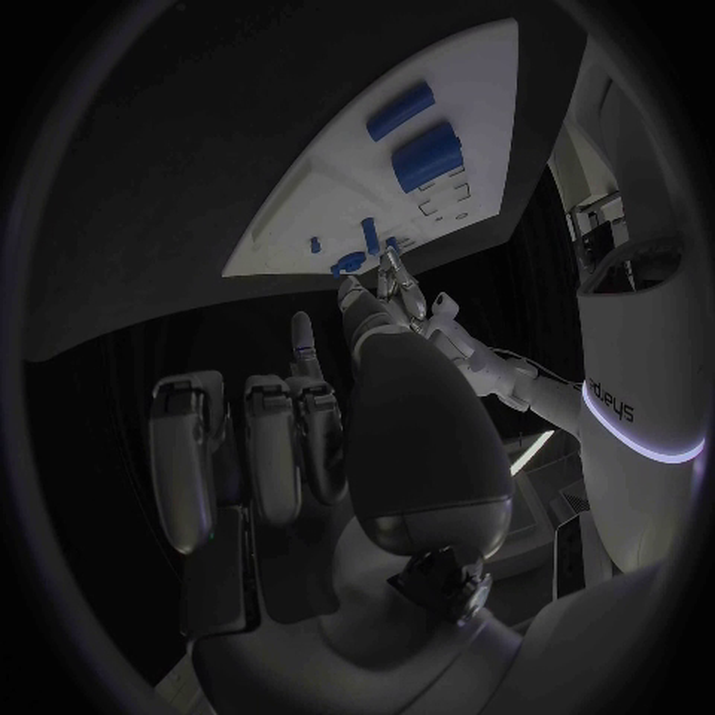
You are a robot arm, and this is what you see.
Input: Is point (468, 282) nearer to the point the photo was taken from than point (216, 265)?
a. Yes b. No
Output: b
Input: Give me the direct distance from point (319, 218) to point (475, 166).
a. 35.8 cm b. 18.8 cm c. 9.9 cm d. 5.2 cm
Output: b
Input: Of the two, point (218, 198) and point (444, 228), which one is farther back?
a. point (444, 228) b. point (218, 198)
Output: a
